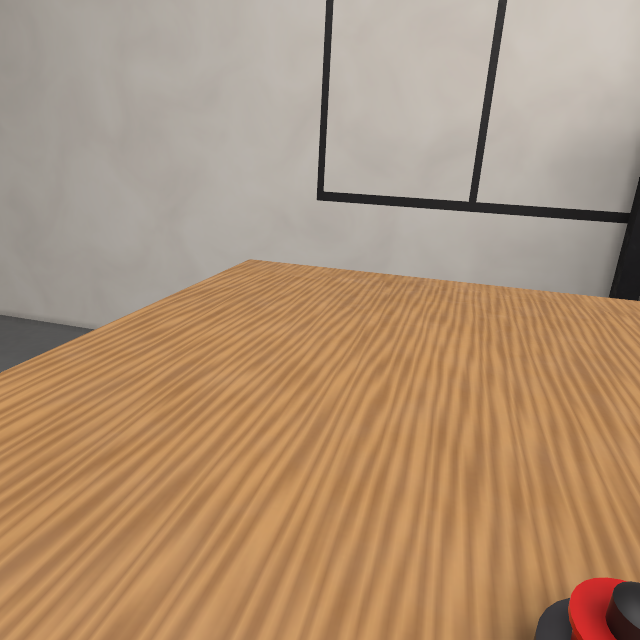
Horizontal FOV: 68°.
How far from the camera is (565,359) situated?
1.837 feet

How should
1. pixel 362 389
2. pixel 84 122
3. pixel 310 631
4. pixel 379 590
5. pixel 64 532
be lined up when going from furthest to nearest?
pixel 84 122 > pixel 362 389 > pixel 64 532 > pixel 379 590 > pixel 310 631

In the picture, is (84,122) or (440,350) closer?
(440,350)

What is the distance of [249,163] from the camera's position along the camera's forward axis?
2.108 m

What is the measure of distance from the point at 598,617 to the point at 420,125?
193.7cm

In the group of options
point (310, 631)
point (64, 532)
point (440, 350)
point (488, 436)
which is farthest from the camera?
point (440, 350)

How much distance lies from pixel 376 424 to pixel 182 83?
2126 mm

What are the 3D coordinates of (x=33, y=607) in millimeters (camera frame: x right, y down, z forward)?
(-136, 137, 225)

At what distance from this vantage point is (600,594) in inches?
7.91

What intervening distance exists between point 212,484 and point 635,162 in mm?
2003

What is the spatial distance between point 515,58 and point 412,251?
79.7 centimetres

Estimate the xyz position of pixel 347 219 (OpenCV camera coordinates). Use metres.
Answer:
(0.120, -0.440, 2.070)

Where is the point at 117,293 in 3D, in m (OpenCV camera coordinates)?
(-1.070, -0.140, 2.498)

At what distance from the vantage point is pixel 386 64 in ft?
6.070

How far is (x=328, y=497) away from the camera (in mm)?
309

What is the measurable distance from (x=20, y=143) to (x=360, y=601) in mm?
2824

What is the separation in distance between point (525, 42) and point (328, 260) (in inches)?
43.65

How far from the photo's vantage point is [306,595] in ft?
0.783

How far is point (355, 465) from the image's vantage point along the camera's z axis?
34.3 centimetres

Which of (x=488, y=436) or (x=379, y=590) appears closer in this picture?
(x=379, y=590)

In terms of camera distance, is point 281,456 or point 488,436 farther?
point 488,436

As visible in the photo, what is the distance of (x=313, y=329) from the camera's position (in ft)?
2.012

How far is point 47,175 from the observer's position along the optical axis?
7.850 ft
